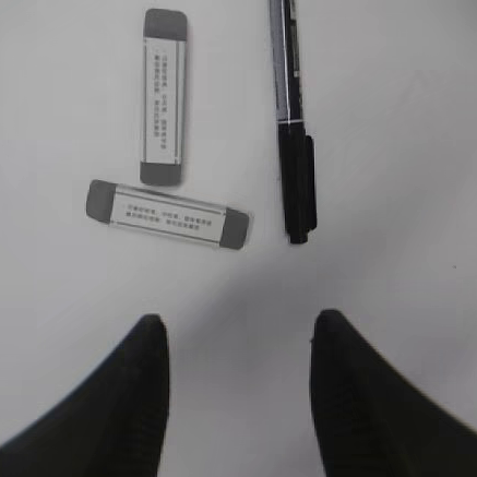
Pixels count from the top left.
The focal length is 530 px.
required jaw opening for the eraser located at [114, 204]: 1.6 cm
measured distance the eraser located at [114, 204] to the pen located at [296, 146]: 7.5 cm
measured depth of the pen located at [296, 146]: 21.1 cm
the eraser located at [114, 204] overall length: 6.4 cm
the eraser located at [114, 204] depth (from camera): 20.9 cm
